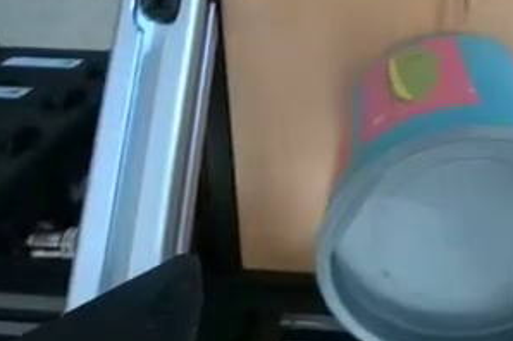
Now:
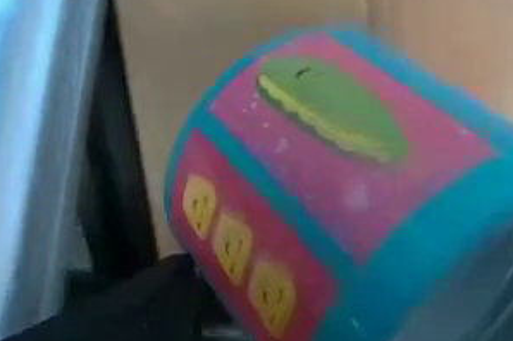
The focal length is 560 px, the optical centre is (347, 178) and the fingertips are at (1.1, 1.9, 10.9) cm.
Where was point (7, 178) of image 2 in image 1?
[157, 177]
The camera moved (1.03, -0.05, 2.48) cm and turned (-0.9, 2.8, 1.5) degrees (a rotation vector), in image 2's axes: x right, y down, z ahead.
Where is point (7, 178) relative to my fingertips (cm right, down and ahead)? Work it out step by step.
Match in image 1: (157, 177)
Lens distortion: small
Without the rotation = (157, 177) rotated by (0.9, -2.8, -1.5) degrees = (126, 174)
Disparity in x = 126 − 7 = 119 px
Pixels from centre = 126 − 347 = -221 px
Depth = (focal length × move right − pixels from centre × move ahead) ÷ disparity = (560 × 1.03 − (-221) × 2.48) ÷ 119 = (576.8 − (-548.08)) ÷ 119 = 1124.88 ÷ 119 = 9.5 cm
Right of the camera = (x − centre x) × depth ÷ focal length = (7 − 347) × 9.5 ÷ 560 = -5.8 cm
Down from the camera = (y − centre y) × depth ÷ focal length = (178 − 178) × 9.5 ÷ 560 = 0.0 cm
Offset = (right, down, depth) − fingertips = (-5.8, 0.0, 9.5) − (1.1, 1.9, 10.9) = (-6.9, -1.9, -1.4) cm
Between the fingers? no
